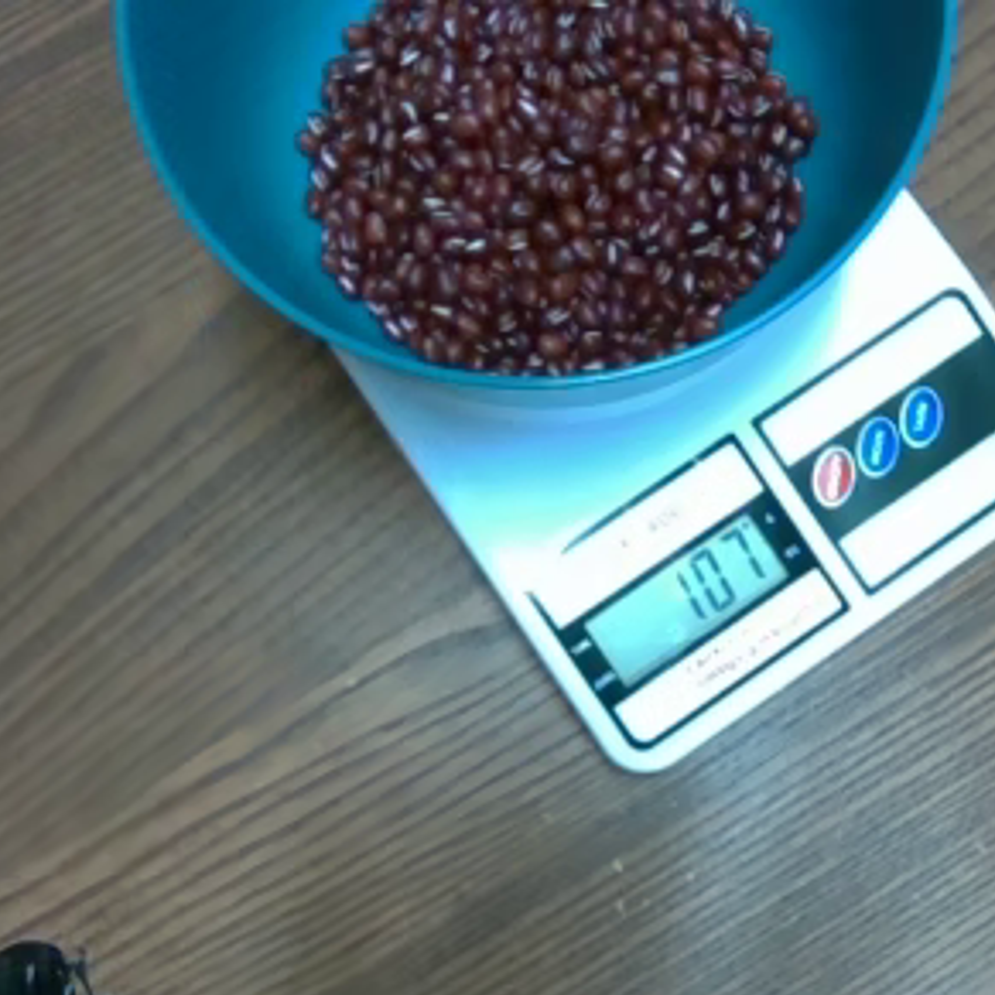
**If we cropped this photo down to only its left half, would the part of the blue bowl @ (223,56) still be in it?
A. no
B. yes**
B.

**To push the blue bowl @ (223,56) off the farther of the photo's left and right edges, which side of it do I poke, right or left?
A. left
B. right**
A.

